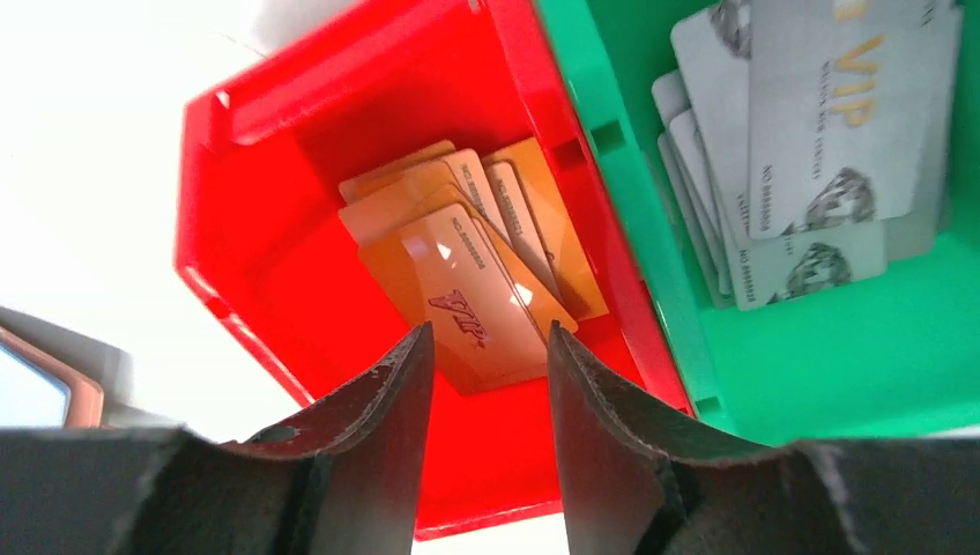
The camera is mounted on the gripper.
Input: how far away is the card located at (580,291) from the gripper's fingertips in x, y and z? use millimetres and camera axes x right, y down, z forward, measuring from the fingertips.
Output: (39, -11, 68)
